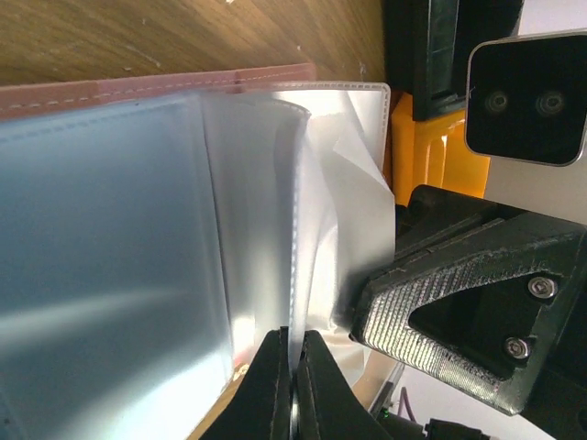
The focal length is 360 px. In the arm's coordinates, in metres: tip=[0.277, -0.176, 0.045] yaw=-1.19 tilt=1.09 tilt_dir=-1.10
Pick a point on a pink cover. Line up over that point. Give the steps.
Pink cover: at (21, 101)
Going straight down, the gripper lands at: (209, 322)
Gap right in the image ≈ -0.032 m
Gap up in the image ≈ 0.065 m
Image right, in the arm's axes = (cos(yaw), sin(yaw)) = (cos(-1.19), sin(-1.19)) = (0.372, -0.928)
Image up, in the arm's axes = (-sin(yaw), cos(yaw)) = (0.928, 0.372)
Move = gap right * image right + gap up * image up = -0.032 * (0.372, -0.928) + 0.065 * (0.928, 0.372) = (0.048, 0.054) m
Goal = tip + move = (0.277, -0.176) + (0.048, 0.054) = (0.325, -0.122) m
Distance to move = sqrt(0.048^2 + 0.054^2) = 0.072 m
Lined up to begin with (within 0.02 m)? 0.072 >= 0.02, so no
